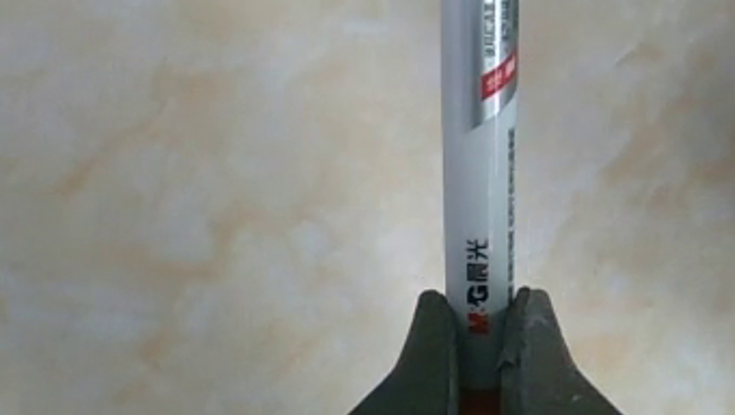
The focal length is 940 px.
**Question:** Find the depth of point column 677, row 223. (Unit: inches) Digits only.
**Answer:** 15.2

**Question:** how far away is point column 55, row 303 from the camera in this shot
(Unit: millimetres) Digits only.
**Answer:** 379

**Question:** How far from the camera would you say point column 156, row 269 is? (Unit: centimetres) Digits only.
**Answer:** 38.0

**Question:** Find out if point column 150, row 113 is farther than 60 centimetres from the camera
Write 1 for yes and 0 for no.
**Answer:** 0

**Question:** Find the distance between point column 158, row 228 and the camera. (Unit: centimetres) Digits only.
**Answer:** 37.9

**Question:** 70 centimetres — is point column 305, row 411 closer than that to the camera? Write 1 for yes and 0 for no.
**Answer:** 1

